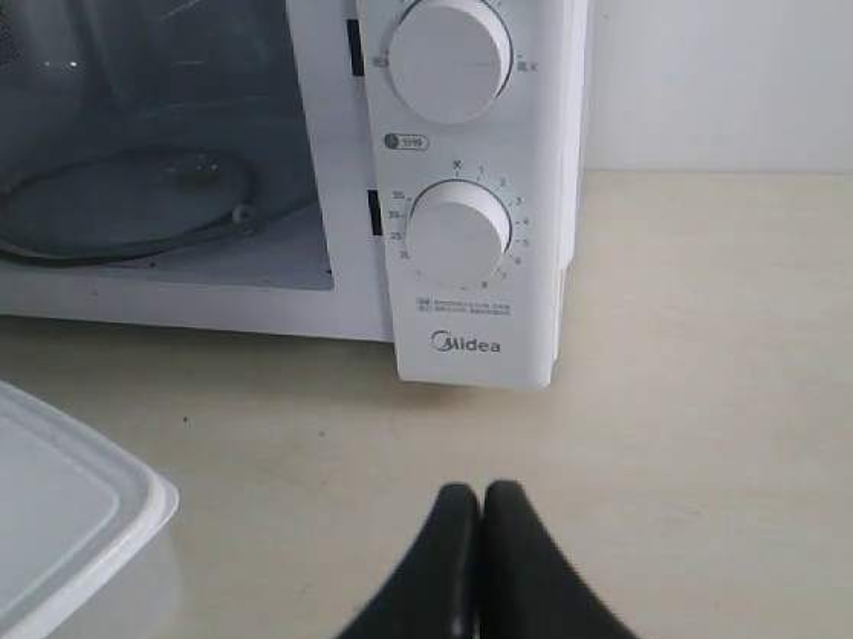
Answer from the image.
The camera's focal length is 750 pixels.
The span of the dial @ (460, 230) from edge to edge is 5 cm.
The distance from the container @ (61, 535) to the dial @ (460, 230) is 19 cm.
